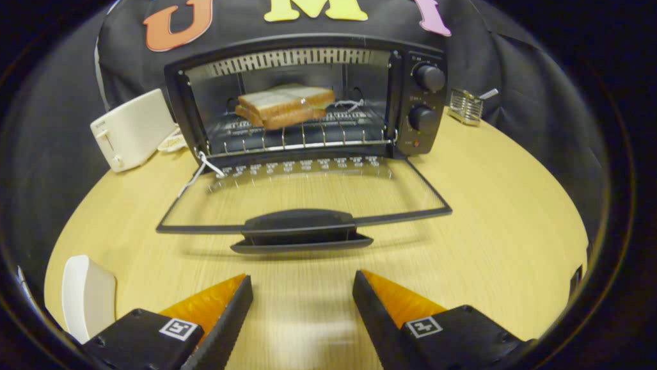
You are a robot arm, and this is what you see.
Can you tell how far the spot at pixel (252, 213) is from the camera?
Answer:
21.4 centimeters
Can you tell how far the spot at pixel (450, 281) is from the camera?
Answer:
13.7 centimeters
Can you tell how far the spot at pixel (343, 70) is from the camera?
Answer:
35.8 centimeters
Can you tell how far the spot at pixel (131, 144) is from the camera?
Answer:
28.0 centimeters
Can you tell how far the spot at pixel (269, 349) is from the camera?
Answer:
9.4 centimeters
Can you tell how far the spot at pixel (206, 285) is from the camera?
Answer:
13.7 centimeters
